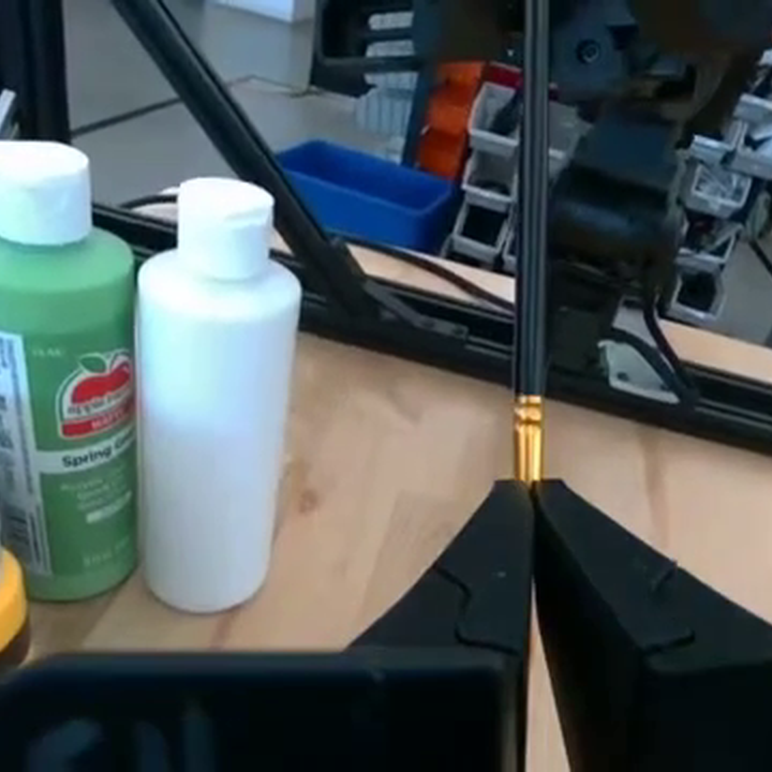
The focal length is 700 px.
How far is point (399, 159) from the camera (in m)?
2.354
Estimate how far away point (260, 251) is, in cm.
21.0
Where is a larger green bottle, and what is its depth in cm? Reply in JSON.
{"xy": [41, 271], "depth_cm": 19.5}
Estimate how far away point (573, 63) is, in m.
0.227
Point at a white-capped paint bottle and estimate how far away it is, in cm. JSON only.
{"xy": [219, 307], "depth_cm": 20.5}
